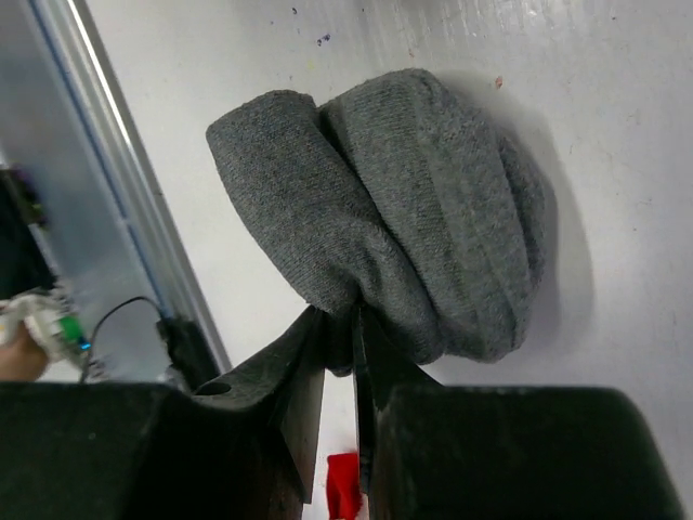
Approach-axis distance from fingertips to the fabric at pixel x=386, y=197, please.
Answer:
0.3 inches
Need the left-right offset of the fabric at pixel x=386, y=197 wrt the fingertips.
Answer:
right 0.5 inches
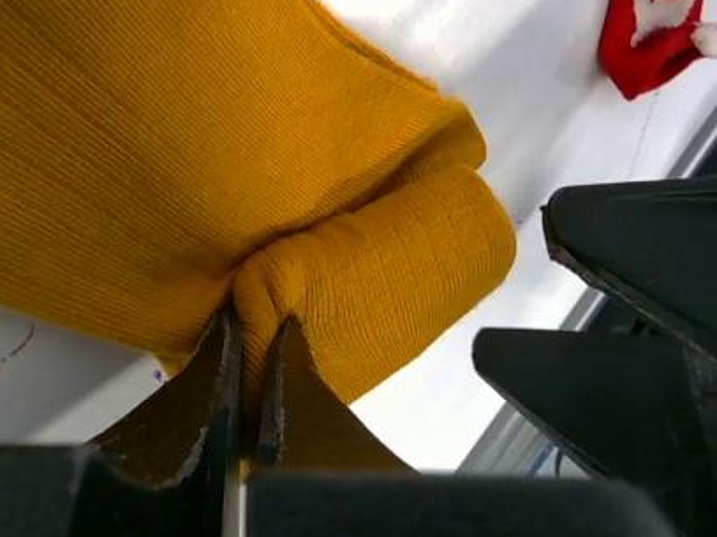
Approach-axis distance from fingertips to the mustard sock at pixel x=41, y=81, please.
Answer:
0.3 inches
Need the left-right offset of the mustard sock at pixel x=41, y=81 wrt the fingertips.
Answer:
left 1.3 inches
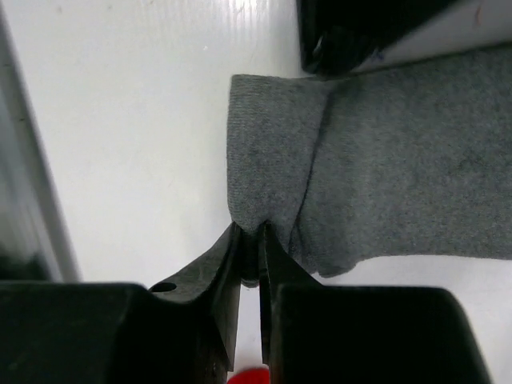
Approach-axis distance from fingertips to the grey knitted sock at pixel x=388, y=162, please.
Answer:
0.6 inches
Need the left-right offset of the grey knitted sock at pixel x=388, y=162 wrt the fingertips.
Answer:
right 2.4 inches
